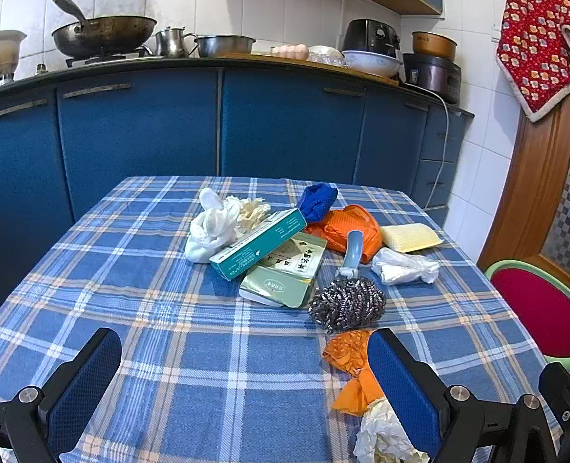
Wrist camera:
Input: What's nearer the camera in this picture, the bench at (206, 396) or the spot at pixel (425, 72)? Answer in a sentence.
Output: That would be the bench at (206, 396).
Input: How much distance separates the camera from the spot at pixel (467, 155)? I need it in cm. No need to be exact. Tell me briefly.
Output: Looks like 126 centimetres.
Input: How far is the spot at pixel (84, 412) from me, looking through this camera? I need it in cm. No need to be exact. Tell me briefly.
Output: Estimated at 6 centimetres.
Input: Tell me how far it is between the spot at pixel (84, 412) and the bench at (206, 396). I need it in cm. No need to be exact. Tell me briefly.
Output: 12 centimetres or so.
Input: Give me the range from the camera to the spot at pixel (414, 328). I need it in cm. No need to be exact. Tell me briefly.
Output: Estimated at 24 centimetres.
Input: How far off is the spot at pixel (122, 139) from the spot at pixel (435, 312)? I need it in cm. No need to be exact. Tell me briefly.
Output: 66 centimetres or so.
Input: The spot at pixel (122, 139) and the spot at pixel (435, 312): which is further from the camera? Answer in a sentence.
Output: The spot at pixel (122, 139) is the farther one.
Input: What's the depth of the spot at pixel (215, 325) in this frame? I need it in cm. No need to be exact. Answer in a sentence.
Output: The camera is 23 centimetres from the spot at pixel (215, 325).
